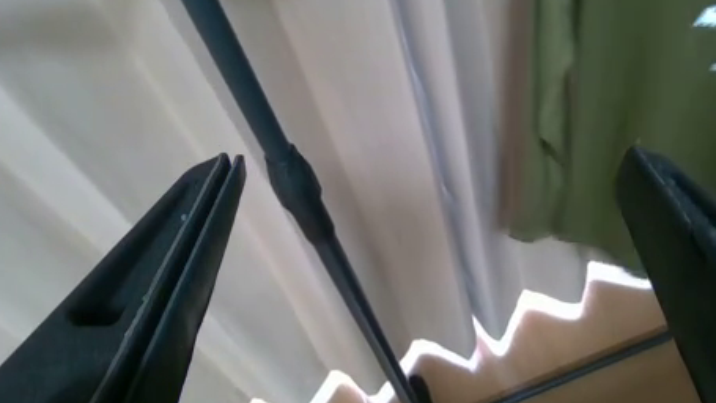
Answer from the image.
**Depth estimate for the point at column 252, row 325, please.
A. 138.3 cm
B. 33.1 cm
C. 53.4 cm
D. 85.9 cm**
D

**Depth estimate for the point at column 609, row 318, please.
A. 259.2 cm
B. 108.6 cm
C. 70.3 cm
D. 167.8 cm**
B

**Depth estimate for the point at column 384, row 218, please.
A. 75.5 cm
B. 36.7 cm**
A

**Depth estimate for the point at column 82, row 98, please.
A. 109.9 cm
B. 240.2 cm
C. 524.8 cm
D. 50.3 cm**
D

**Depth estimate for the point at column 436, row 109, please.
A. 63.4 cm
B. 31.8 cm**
A

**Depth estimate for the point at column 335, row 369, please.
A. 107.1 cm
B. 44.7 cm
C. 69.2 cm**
A

